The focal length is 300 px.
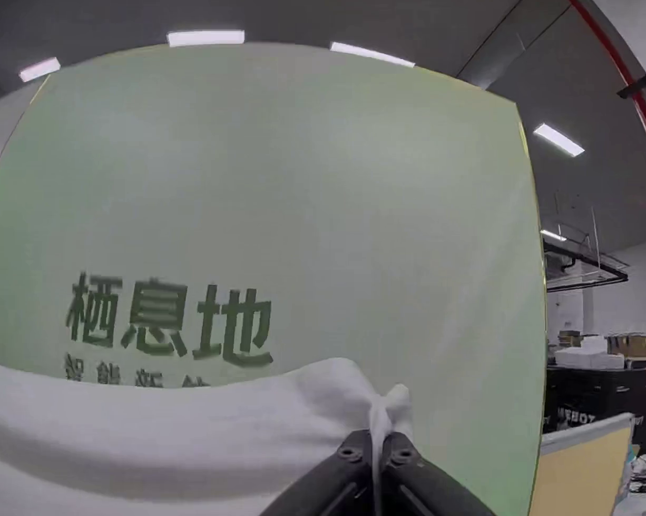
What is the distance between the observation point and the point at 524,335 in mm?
367

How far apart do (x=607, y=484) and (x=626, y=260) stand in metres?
8.276

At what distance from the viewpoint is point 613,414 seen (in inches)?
49.41

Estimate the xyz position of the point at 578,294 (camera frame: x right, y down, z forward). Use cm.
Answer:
(651.3, 67.3, 572.9)

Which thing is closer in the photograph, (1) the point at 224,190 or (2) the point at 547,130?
(1) the point at 224,190

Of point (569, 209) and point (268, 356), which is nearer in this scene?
point (268, 356)

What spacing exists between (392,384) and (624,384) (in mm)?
2626

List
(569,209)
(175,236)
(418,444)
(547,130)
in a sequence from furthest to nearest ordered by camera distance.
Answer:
(569,209)
(547,130)
(175,236)
(418,444)

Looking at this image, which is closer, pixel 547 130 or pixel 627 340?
pixel 627 340

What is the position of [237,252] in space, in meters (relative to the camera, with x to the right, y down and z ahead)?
(-0.107, -0.008, 0.372)

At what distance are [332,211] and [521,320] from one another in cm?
32.2

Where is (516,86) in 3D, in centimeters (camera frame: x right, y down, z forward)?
(265.3, -271.9, 339.0)

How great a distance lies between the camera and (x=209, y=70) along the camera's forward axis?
470 mm

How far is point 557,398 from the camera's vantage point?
1893mm

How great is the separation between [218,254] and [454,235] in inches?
12.77

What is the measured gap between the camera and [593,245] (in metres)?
5.400

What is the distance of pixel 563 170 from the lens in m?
4.591

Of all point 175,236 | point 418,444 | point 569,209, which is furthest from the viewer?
point 569,209

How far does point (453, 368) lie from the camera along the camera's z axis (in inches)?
13.66

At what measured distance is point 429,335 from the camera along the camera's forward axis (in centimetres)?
35.9

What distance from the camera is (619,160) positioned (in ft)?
11.791

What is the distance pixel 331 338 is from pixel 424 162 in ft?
0.993

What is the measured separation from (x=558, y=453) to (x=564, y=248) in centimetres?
678.0
